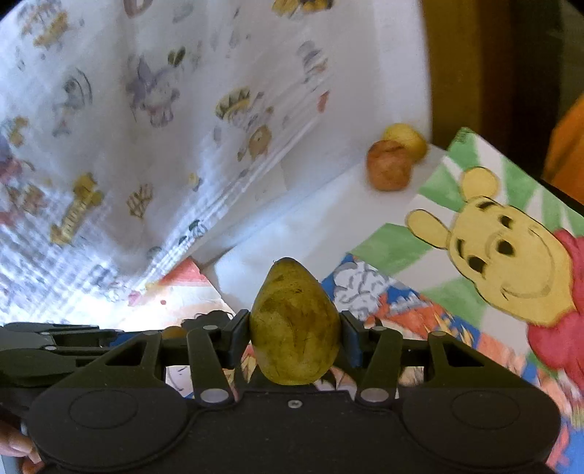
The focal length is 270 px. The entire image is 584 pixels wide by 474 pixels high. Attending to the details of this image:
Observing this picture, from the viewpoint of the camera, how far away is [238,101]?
0.206 metres

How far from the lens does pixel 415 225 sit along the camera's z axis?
0.282 metres

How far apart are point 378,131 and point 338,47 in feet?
0.472

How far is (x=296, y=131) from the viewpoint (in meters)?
0.263

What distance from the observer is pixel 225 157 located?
0.760 ft

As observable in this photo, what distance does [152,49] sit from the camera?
0.491ft

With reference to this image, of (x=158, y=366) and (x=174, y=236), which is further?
(x=174, y=236)

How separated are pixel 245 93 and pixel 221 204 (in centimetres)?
10.9

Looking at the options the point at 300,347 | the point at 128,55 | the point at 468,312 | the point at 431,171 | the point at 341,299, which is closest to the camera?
the point at 300,347

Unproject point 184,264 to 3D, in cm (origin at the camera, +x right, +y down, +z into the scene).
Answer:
(-12.6, 1.5, 29.5)

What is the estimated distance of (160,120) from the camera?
0.620 ft

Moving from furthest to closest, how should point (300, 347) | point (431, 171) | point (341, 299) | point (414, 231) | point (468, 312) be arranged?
point (431, 171)
point (414, 231)
point (341, 299)
point (468, 312)
point (300, 347)

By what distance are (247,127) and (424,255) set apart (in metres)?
0.210

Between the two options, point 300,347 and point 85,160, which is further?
point 85,160

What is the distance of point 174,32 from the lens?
5.95 inches

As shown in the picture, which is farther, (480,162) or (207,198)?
(480,162)

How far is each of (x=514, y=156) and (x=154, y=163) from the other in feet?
2.028

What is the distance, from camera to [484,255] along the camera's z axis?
0.231 meters

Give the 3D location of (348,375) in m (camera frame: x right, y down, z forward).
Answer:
(0.043, 0.099, 0.200)

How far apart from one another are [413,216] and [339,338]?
22.1 centimetres

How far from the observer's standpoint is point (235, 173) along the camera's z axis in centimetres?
24.8

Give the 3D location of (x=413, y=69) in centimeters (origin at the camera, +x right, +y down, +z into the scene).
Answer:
(16.2, -24.9, 28.7)
